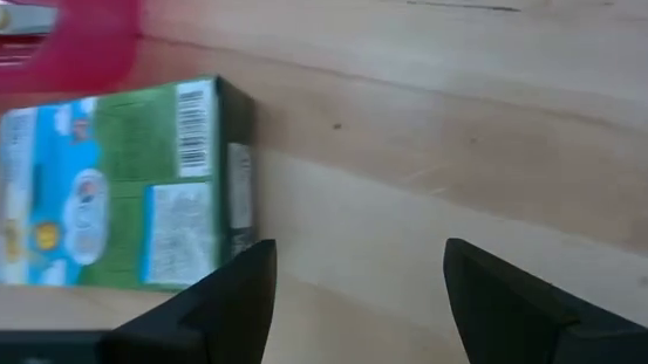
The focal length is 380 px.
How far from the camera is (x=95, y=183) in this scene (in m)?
0.149

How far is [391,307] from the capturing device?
140 mm

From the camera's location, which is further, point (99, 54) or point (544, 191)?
point (99, 54)

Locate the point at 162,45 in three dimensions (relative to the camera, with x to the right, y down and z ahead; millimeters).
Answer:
(-78, -66, 180)

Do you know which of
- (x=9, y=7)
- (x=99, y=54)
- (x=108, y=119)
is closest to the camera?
(x=108, y=119)

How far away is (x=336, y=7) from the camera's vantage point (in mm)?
154

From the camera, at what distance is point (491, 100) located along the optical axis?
0.134 metres

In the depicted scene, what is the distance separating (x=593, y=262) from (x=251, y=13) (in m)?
0.161

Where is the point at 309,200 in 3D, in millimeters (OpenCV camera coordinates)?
(-6, 8, 153)

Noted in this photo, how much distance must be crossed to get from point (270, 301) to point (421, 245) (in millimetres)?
67

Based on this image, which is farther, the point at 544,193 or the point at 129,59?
the point at 129,59

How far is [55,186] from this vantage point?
0.157 meters

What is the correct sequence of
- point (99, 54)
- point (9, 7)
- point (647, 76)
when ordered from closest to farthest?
point (647, 76) < point (99, 54) < point (9, 7)

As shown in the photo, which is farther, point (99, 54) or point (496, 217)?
point (99, 54)

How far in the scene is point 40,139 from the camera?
16.1 centimetres

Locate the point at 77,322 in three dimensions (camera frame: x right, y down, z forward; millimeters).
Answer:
(-124, 71, 186)

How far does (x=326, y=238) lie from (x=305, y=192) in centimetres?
2.0

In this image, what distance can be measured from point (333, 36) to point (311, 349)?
0.412 ft

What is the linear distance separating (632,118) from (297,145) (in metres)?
0.114

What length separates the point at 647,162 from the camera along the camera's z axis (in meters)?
0.119

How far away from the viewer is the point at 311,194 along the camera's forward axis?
6.00 inches

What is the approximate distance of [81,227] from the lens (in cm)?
15.1

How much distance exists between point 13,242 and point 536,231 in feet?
0.699
